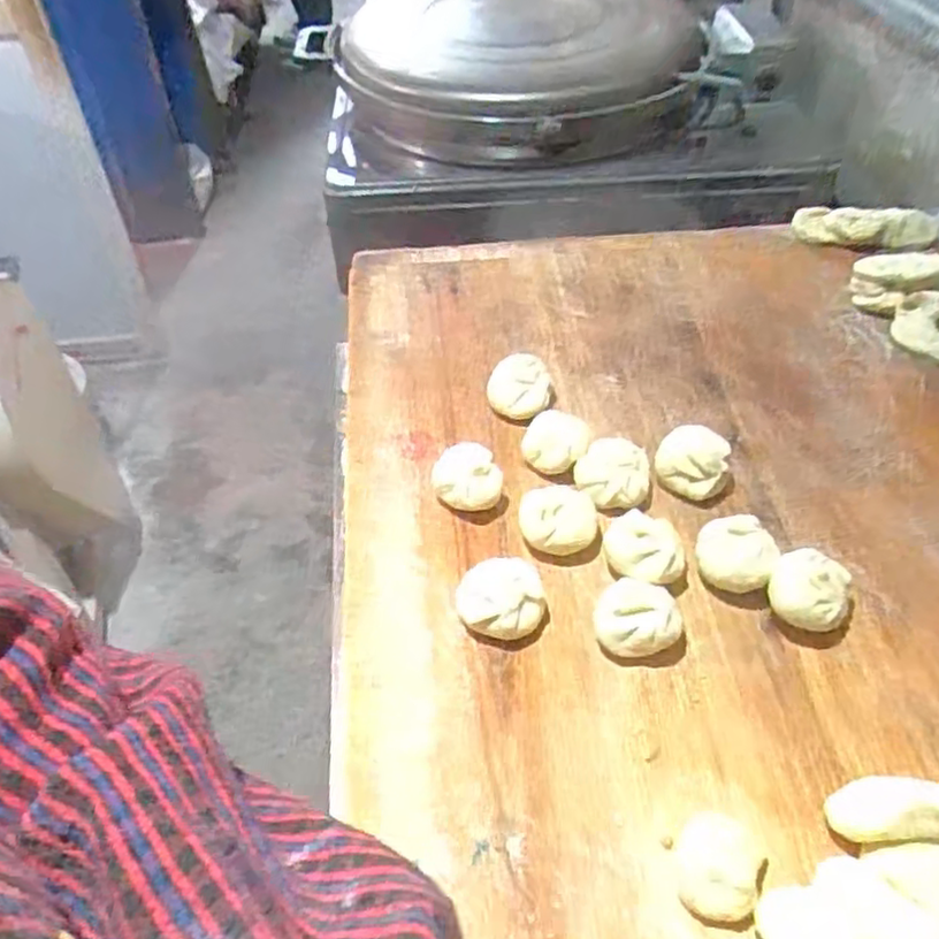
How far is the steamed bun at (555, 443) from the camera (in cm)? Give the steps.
Endpoints: (575, 416), (532, 469)
Actual size ≈ 5.1 cm
Apparent size = √((575 - 532)² + (469 - 416)²) = 68 px
Focal length ≈ 800 px
Depth = focal length · actual size / apparent size = 800 · 5.1 / 68 = 60.0 cm
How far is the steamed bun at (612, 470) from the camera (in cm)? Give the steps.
Endpoints: (573, 474), (650, 474)
Actual size ≈ 5.5 cm
Apparent size = 650 - 573 = 77 px
Depth = focal length · actual size / apparent size = 800 · 5.5 / 77 = 57.1 cm
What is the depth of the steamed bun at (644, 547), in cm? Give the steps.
Endpoints: (602, 548), (684, 548)
Actual size ≈ 5.4 cm
Apparent size = 684 - 602 = 82 px
Depth = focal length · actual size / apparent size = 800 · 5.4 / 82 = 52.7 cm
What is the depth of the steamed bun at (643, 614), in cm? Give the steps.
Endpoints: (592, 619), (682, 619)
Actual size ≈ 5.5 cm
Apparent size = 682 - 592 = 90 px
Depth = focal length · actual size / apparent size = 800 · 5.5 / 90 = 48.9 cm
